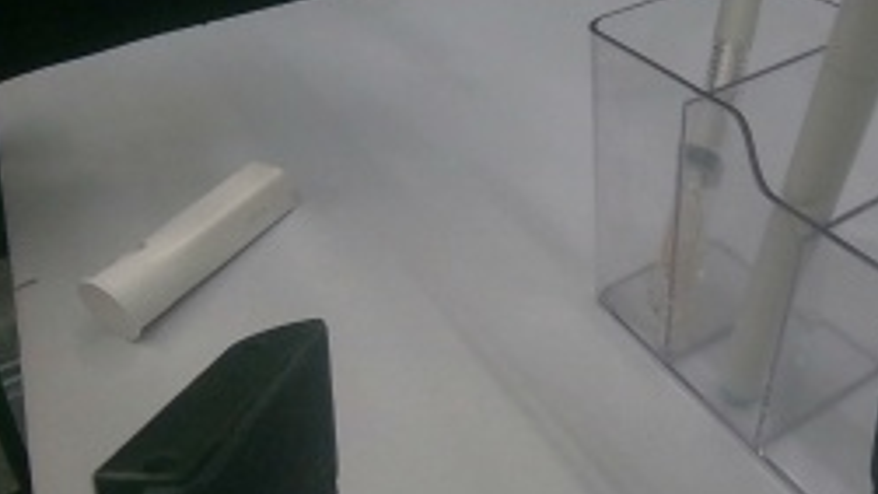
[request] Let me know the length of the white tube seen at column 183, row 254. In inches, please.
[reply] 3.7 inches
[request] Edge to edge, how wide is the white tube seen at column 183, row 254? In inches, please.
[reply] 0.9 inches
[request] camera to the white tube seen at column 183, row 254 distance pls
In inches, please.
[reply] 11.2 inches
